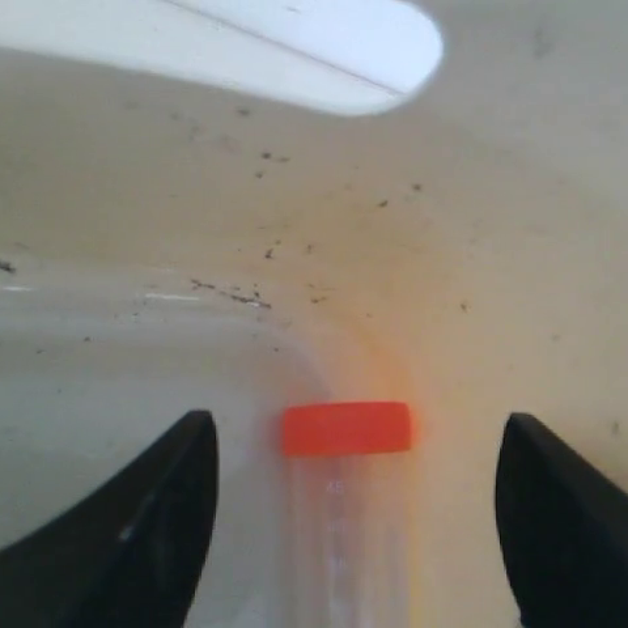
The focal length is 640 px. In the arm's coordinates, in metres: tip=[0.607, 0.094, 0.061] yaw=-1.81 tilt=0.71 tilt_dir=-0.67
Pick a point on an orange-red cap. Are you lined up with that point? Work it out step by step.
Orange-red cap: pixel (330, 432)
Spot straight below the gripper: (294, 458)
Offset right in the picture ≈ 0.007 m
Offset up in the picture ≈ 0.007 m
Picture right, in the arm's axes = (cos(yaw), sin(yaw)) = (cos(-1.81), sin(-1.81)) = (-0.237, -0.972)
Picture up, in the arm's axes = (-sin(yaw), cos(yaw)) = (0.972, -0.237)
Move = offset right × picture right + offset up × picture up = 0.007 × (-0.237, -0.972) + 0.007 × (0.972, -0.237) = (0.005, -0.008) m
Target = tip + move = (0.607, 0.094) + (0.005, -0.008) = (0.612, 0.086) m
Distance to move = √(0.005² + (-0.008)²) = 0.009 m
Lined up (within 0.02 m)? 0.009 < 0.02, so yes
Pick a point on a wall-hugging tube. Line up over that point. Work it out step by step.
Wall-hugging tube: pixel (330, 572)
Spot straight below the gripper: (294, 458)
Offset right in the picture ≈ 0.012 m
Offset up in the picture ≈ -0.027 m
Picture right, in the arm's axes = (cos(yaw), sin(yaw)) = (cos(-1.81), sin(-1.81)) = (-0.237, -0.972)
Picture up, in the arm's axes = (-sin(yaw), cos(yaw)) = (0.972, -0.237)
Move = offset right × picture right + offset up × picture up = 0.012 × (-0.237, -0.972) + (-0.027) × (0.972, -0.237) = (-0.029, -0.005) m
Target = tip + move = (0.607, 0.094) + (-0.029, -0.005) = (0.578, 0.089) m
Distance to move = √((-0.029)² + (-0.005)²) = 0.029 m
Lined up to begin with (within 0.02 m)? 0.029 ≥ 0.02, so no
